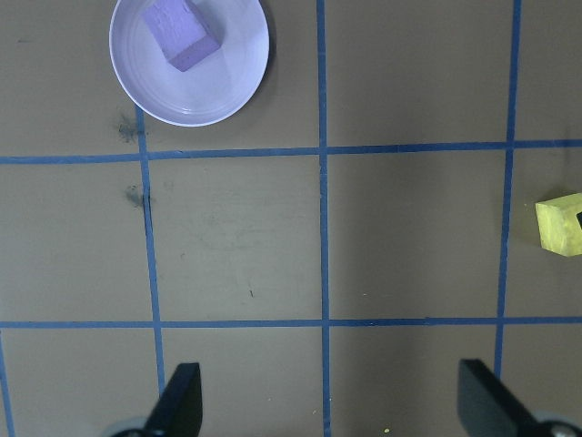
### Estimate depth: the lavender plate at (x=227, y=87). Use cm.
54.3

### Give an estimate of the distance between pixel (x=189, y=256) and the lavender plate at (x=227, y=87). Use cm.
23.3

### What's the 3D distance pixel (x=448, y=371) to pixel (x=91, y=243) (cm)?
53.4

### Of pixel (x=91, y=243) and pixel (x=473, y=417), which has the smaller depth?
pixel (x=473, y=417)

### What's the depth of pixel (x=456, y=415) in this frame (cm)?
60.3

